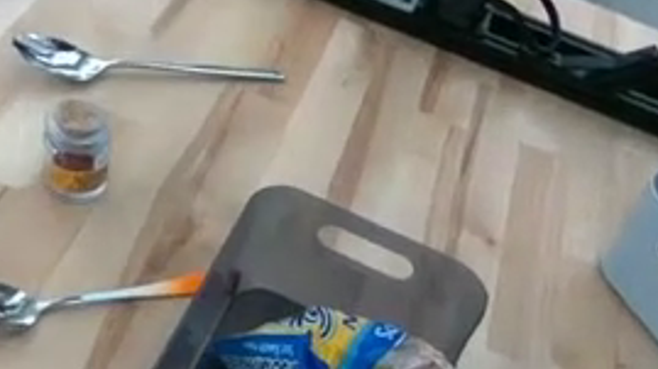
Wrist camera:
**What's the depth of point (282, 282) in this frame?**
Roughly 479 mm.

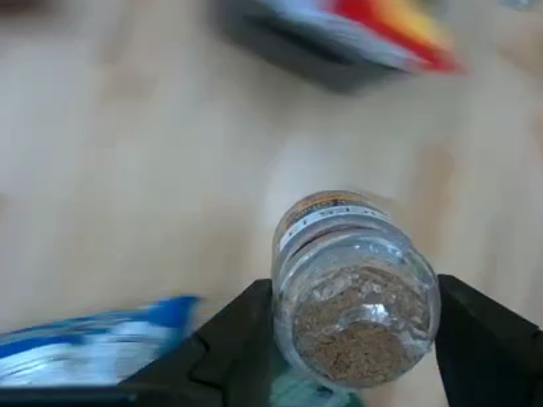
**What's the depth of point (123, 50) in this frame?**
Roughly 278 mm.

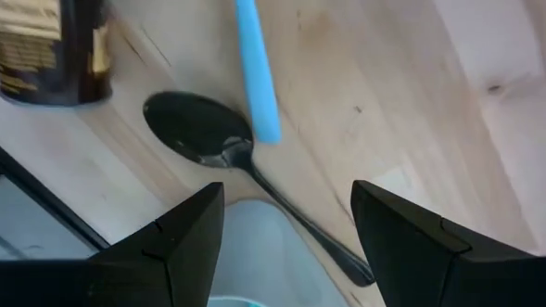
**What's the depth of point (497, 21) in this frame?**
Roughly 143 mm.

